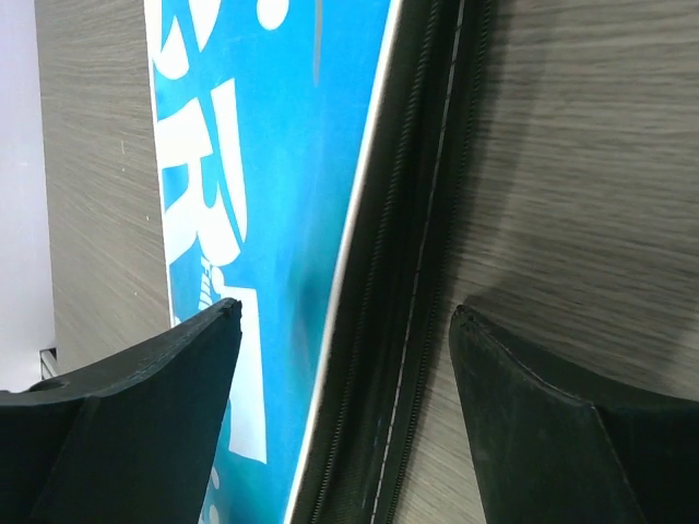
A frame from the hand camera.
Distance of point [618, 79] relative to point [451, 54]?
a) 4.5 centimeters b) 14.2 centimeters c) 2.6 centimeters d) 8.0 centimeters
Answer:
a
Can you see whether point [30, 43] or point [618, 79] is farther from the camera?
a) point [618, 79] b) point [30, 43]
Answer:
b
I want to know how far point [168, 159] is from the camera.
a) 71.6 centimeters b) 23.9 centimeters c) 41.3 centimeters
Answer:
b
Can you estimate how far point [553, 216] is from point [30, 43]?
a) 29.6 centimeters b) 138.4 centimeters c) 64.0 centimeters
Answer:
c
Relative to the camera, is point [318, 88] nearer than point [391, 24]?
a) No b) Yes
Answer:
a
